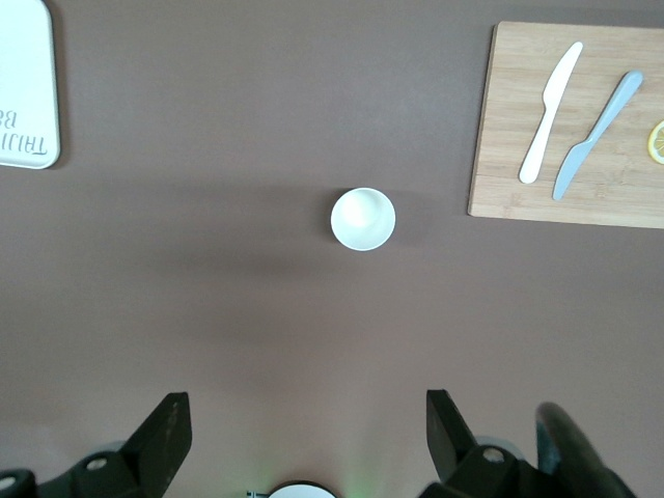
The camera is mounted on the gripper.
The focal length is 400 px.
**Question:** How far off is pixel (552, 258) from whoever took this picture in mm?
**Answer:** 567

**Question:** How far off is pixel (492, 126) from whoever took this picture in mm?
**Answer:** 511

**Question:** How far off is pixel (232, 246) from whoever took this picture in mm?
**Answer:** 577

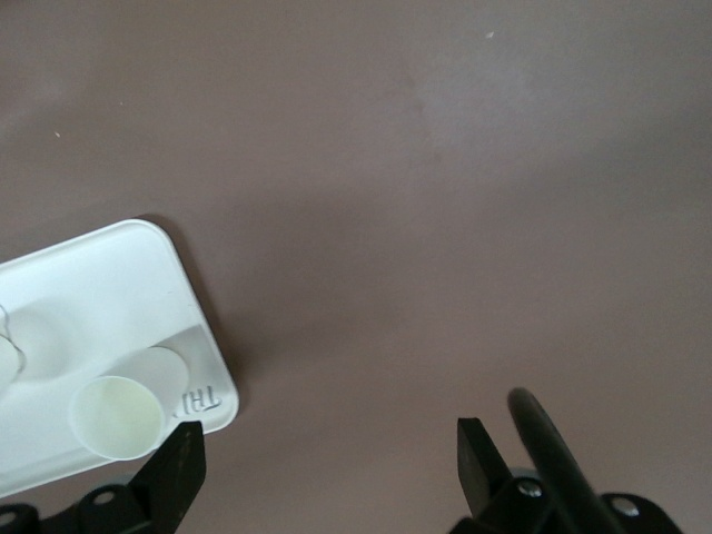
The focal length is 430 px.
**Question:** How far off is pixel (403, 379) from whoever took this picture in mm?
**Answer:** 428

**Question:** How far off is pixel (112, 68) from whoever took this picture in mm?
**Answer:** 363

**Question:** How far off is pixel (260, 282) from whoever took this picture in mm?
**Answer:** 405

